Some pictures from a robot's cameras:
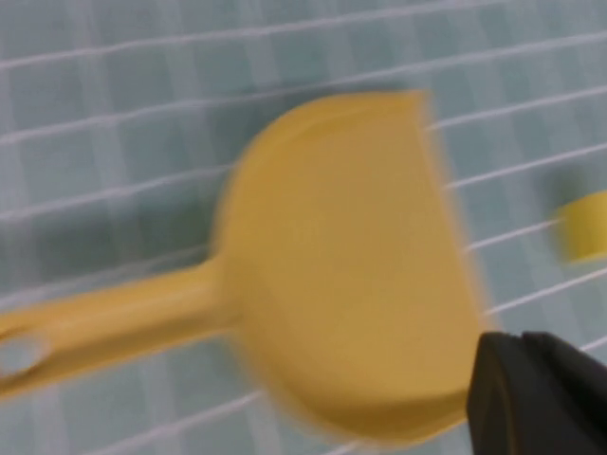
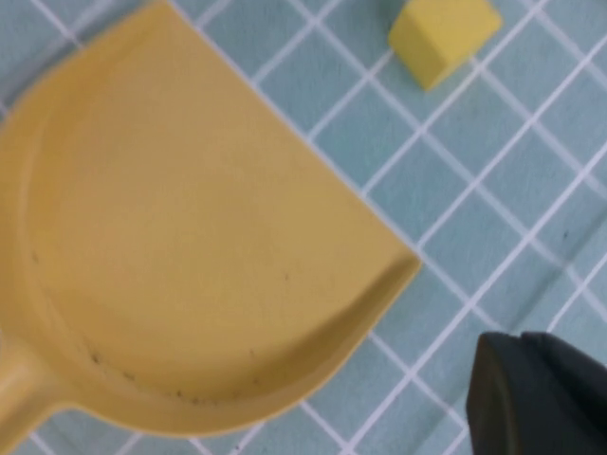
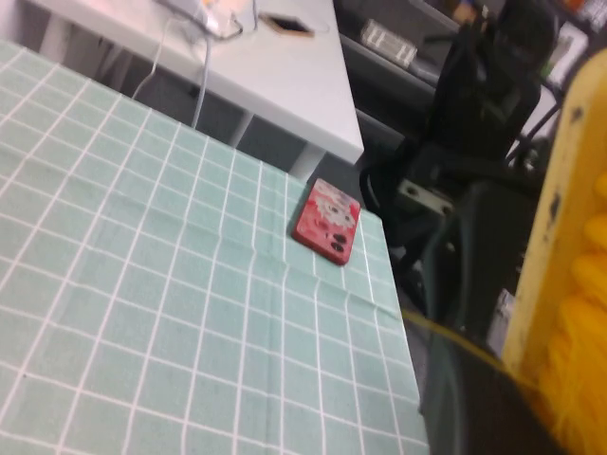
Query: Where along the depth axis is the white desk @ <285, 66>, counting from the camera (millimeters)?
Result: 1105 millimetres
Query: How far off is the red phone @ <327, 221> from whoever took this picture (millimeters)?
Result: 719 millimetres
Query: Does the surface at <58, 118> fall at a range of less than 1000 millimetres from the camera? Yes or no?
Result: yes
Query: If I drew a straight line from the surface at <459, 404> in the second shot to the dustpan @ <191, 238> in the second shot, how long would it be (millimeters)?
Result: 160 millimetres
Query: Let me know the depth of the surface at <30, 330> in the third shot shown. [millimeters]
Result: 407 millimetres
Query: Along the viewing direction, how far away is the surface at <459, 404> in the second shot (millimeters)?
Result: 295 millimetres
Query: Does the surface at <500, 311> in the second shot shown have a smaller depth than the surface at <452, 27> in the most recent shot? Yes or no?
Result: yes
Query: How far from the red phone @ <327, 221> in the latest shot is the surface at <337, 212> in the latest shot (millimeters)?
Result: 34 millimetres
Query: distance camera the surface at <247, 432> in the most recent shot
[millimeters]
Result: 437 millimetres
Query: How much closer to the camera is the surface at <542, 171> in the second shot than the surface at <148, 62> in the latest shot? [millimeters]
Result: 593 millimetres
